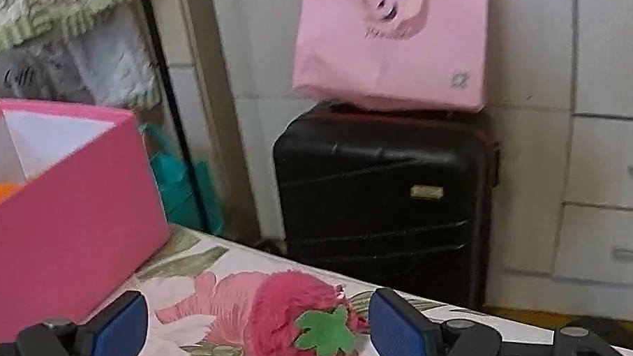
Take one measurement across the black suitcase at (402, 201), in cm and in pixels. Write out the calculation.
Real size: about 35.4 cm
Edge pixels: (279, 188), (490, 211)
Size in the image = sqrt((490 - 279)^2 + (211 - 188)^2) = 212 px
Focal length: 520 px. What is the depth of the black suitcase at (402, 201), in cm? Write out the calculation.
Depth = focal length * real size / size in the image = 520 * 35.4 / 212 = 86.8 cm
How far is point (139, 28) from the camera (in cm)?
129.1
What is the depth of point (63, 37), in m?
1.093
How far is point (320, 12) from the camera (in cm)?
82.5
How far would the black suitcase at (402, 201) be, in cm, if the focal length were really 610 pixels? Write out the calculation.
Depth = focal length * real size / size in the image = 610 * 35.4 / 212 = 101.9 cm
